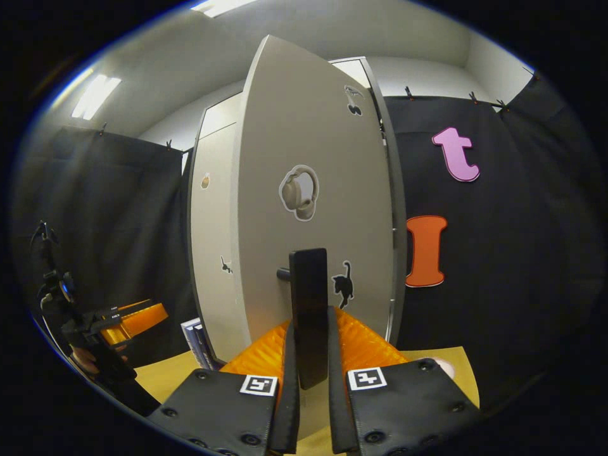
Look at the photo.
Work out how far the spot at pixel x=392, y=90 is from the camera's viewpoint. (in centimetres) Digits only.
43.0
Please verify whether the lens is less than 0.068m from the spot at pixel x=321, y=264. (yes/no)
No.
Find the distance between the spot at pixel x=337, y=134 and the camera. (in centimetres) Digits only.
16.8
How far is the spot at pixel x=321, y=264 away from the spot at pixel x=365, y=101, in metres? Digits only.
0.222
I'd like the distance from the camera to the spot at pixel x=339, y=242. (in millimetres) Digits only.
157
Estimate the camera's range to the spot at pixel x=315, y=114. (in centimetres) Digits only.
15.7
